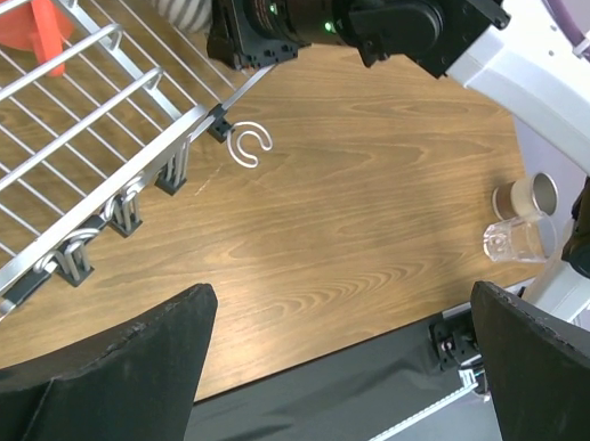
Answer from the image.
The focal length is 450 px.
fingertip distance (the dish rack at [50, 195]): 370 mm
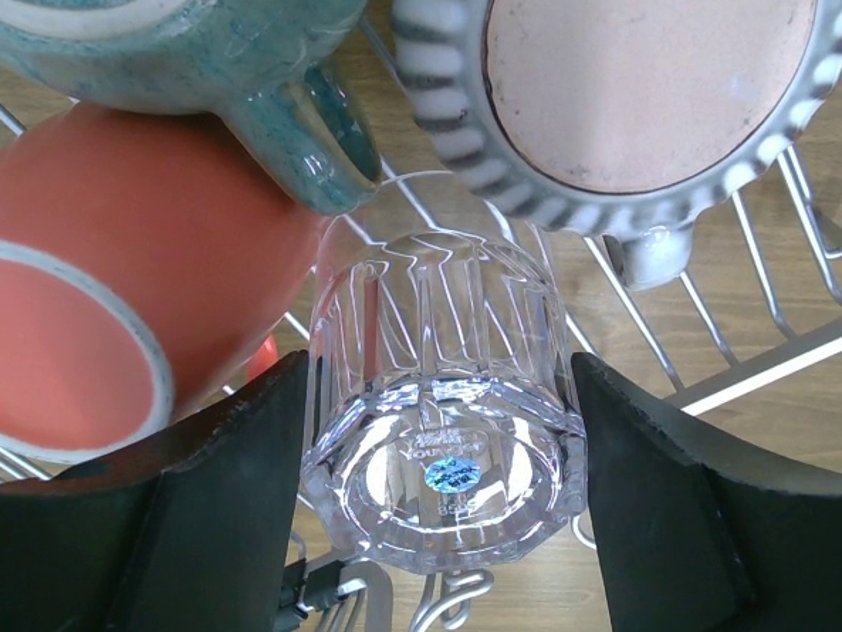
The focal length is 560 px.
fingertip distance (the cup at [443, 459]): 34 mm
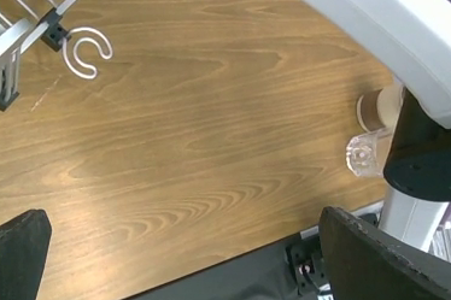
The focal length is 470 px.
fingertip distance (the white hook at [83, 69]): 395 mm
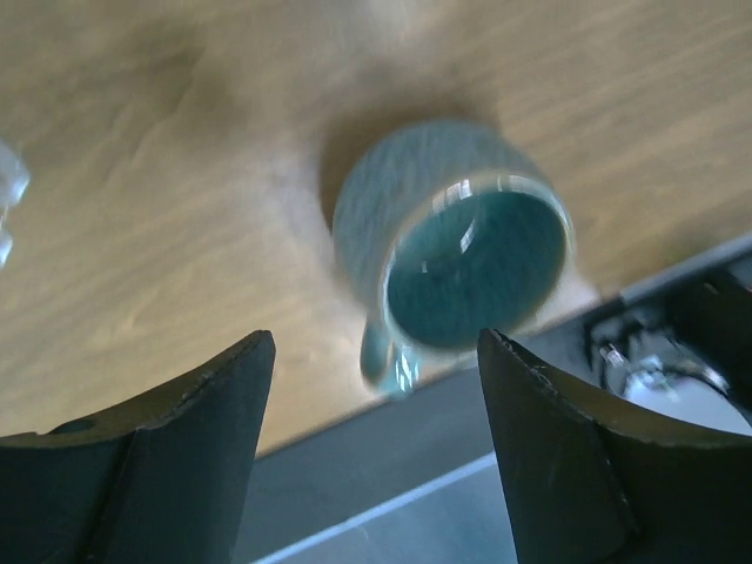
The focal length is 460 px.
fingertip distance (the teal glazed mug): 124 mm
